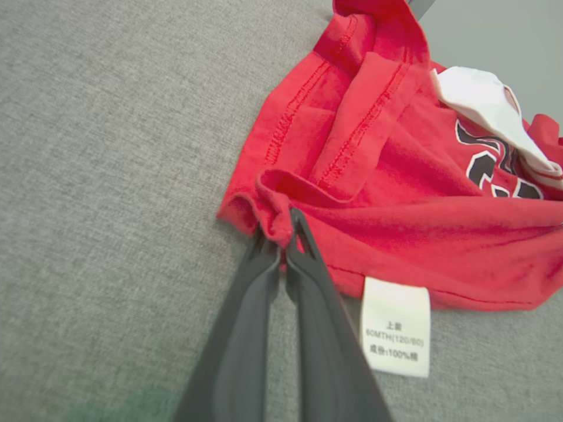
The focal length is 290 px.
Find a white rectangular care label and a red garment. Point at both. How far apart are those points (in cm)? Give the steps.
White rectangular care label: at (394, 315), depth ≈ 10.8 cm
Red garment: at (360, 153), depth ≈ 13.1 cm
Offset in the image plane ≈ 6.6 cm
Depth offset = 13.1 − 10.8 = 2.3 cm
Distance = √(offset in the image plane² + depth offset²) = √(6.6² + 2.3²) = 7.0 cm
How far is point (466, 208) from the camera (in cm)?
15.1
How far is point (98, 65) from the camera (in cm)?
12.0
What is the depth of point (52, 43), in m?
0.117
